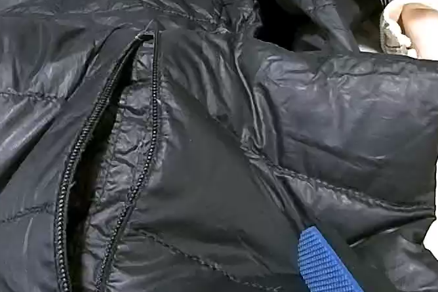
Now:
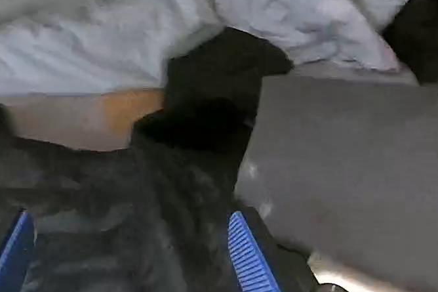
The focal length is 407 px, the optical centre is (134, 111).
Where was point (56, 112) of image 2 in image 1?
out of view
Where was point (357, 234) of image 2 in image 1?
out of view
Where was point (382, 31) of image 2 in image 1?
out of view
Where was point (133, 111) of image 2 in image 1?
out of view
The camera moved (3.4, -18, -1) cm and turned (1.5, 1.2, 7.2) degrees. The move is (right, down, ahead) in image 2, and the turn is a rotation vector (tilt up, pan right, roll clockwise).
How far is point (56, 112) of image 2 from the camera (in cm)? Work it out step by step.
In image 1: out of view, so can't triangulate
Depth by eye ≈ 47.5 cm
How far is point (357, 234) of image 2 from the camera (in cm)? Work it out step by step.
In image 1: out of view, so can't triangulate
Depth by eye ≈ 17.6 cm
